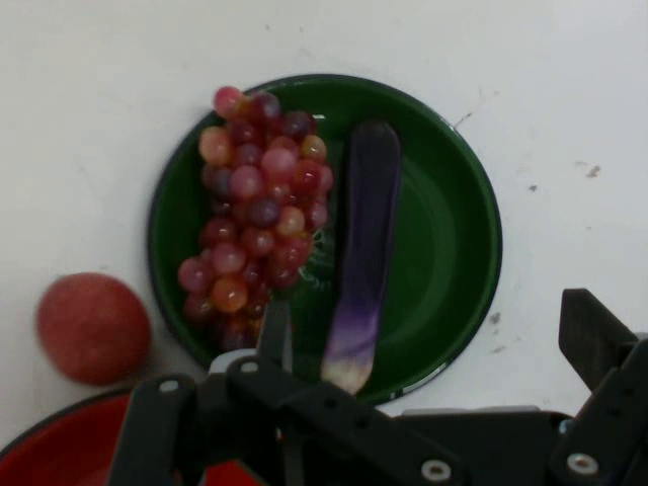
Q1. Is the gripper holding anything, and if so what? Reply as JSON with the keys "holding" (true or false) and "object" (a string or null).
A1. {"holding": false, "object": null}

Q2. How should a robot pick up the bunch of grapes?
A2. Grip the bunch gently and lift it slowly so that the grapes aren't squashed or pulled off.

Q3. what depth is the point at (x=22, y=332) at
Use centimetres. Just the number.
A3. 38.4

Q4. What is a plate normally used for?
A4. A plate is normally used for serving or holding food.

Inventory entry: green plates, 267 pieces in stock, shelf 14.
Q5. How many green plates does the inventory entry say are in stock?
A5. The entry says 267 pieces are in stock.

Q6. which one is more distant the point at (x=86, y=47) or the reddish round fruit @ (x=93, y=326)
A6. point at (x=86, y=47)

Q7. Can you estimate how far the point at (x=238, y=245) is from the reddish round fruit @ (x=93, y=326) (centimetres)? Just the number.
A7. 9.2

